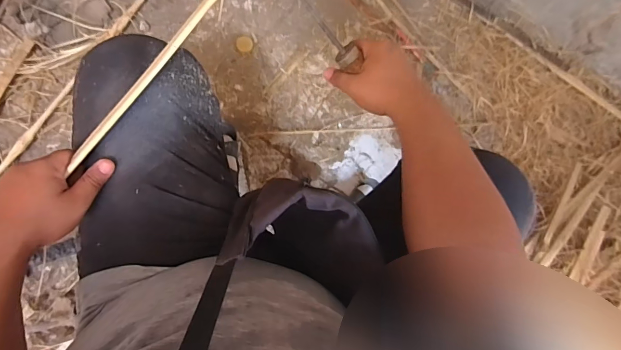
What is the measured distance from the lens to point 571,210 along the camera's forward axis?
842 millimetres

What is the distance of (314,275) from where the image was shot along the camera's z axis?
413 millimetres

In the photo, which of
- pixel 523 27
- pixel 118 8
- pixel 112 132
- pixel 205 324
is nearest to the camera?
pixel 205 324

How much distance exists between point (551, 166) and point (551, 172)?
0.050ft

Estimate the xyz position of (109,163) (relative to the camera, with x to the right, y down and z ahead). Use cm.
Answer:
(-22.5, -1.3, 39.9)

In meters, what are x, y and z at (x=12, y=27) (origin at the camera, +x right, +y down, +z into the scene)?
(-0.673, -0.332, 0.811)

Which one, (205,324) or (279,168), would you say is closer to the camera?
(205,324)

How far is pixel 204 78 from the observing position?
1.554 ft

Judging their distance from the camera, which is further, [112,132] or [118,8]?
[118,8]

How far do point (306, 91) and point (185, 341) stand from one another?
715 mm

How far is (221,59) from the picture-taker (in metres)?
0.863

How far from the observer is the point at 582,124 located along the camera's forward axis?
3.067 feet

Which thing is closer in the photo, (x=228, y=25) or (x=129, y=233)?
(x=129, y=233)

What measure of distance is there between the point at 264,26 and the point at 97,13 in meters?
0.376

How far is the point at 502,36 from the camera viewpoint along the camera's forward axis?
0.940 metres

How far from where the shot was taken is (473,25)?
3.088 feet

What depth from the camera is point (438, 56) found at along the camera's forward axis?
3.033 ft

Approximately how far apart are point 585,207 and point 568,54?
0.370 meters

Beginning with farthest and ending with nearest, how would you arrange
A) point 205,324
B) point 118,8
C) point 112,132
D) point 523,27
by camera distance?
point 523,27 > point 118,8 > point 112,132 > point 205,324

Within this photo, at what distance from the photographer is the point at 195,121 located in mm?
456

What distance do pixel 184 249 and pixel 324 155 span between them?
48.4cm

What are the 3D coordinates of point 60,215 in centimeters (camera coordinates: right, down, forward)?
(-25.4, 4.1, 35.9)

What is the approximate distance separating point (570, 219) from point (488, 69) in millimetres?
384
